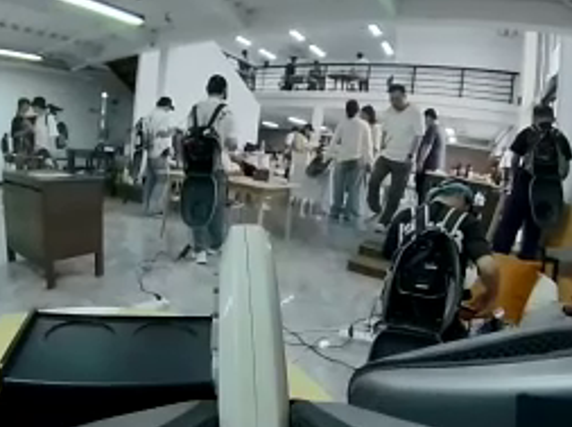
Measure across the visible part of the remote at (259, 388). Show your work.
Real size ≈ 2.3 cm
Edge pixels: (216, 391), (288, 387)
Size in the image = √((288 - 216)² + (391 - 387)²) = 72 px
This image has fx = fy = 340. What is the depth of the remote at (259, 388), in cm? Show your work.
Depth = focal length × real size / size in the image = 340 × 2.3 / 72 = 10.9 cm
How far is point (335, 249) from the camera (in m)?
3.942
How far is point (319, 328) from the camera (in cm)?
220.8
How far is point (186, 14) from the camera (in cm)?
397.7
